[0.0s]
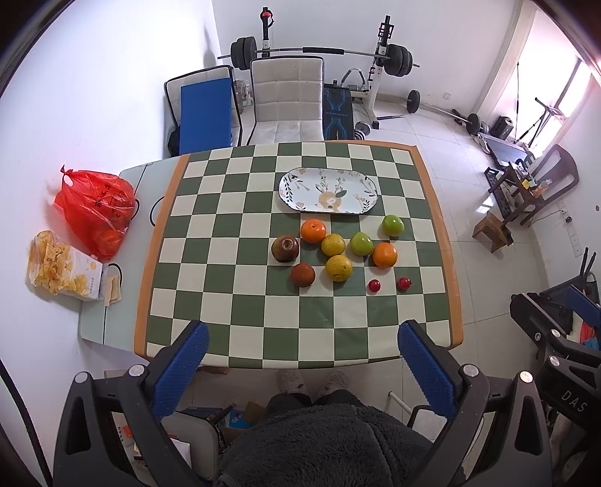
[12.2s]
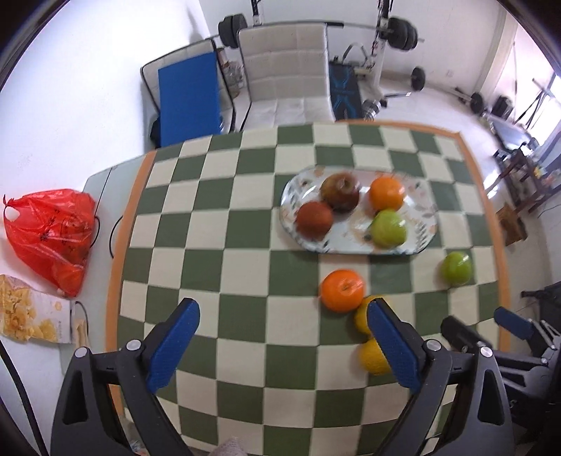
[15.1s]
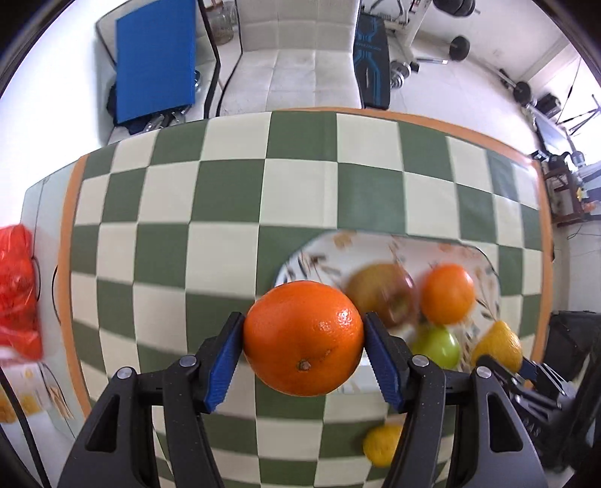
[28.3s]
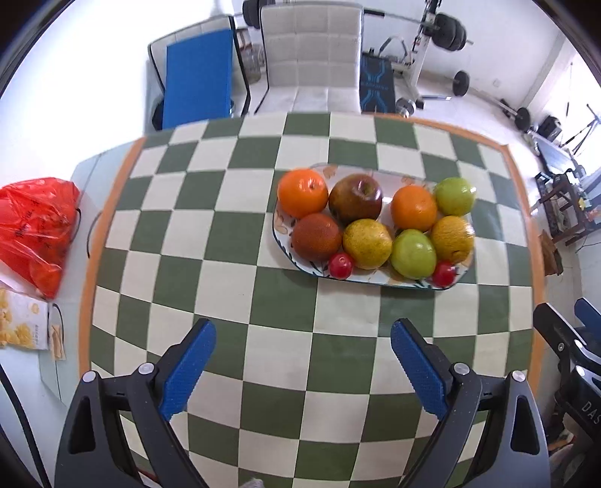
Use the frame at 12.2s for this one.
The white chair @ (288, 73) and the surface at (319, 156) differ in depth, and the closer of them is the surface at (319, 156).
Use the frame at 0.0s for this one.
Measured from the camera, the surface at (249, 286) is 21.2 inches away.
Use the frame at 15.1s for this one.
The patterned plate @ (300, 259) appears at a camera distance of 8.2 inches.
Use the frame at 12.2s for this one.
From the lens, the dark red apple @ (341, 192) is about 11.9 inches away.
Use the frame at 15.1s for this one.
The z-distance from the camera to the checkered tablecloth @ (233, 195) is 9.2 inches.
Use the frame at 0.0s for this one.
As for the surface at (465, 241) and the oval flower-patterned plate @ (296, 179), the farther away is the surface at (465, 241).
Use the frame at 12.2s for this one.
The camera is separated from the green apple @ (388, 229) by 11.2 inches.
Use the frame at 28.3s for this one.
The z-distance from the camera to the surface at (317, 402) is 9.5 inches.
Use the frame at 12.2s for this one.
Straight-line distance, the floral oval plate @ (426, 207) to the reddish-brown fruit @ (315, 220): 8.6 inches.
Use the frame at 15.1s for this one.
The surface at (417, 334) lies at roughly 8.7 inches from the camera.
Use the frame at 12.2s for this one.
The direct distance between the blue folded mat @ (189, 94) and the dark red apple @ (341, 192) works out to 33.9 inches.
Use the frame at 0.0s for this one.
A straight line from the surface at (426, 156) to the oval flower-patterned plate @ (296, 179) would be 67.2 inches long.
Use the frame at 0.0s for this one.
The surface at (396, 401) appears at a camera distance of 39.4 inches.
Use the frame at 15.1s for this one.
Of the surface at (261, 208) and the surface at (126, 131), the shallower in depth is the surface at (261, 208).
